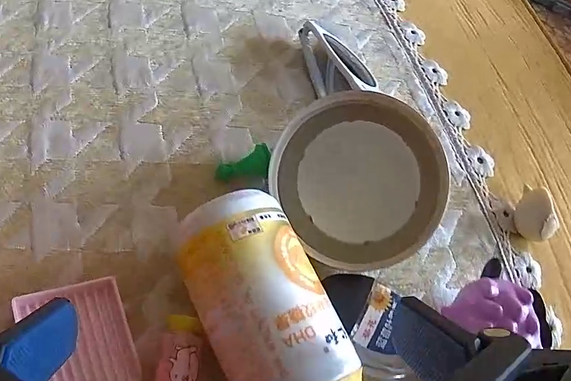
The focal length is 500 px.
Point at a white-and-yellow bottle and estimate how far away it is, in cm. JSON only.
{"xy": [275, 312], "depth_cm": 15.5}
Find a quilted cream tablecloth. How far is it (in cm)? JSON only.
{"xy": [43, 7], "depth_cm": 26.9}
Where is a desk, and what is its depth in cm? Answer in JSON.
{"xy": [83, 20], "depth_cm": 26.8}
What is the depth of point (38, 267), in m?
0.192
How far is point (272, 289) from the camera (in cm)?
15.9
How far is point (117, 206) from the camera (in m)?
0.214
